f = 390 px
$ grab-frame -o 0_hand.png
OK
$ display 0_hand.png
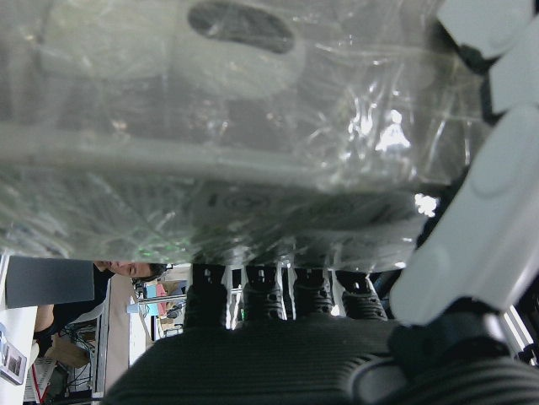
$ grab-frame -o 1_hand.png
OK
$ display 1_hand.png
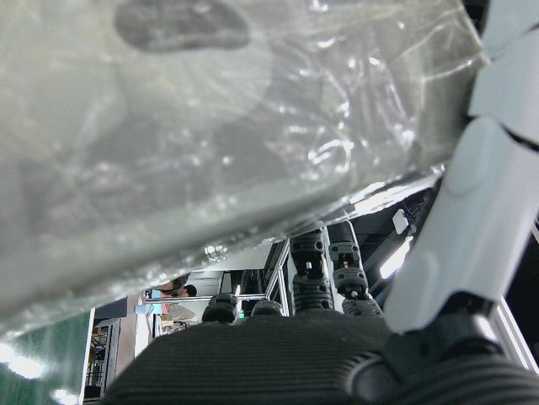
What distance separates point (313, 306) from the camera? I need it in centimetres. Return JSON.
{"result_cm": 19.4}
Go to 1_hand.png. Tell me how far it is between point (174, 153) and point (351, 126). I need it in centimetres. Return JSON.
{"result_cm": 5.0}
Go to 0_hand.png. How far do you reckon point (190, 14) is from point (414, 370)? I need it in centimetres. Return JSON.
{"result_cm": 10.3}
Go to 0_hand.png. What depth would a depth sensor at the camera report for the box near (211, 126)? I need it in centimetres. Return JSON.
{"result_cm": 9.6}
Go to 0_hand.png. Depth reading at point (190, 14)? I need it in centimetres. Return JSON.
{"result_cm": 10.2}
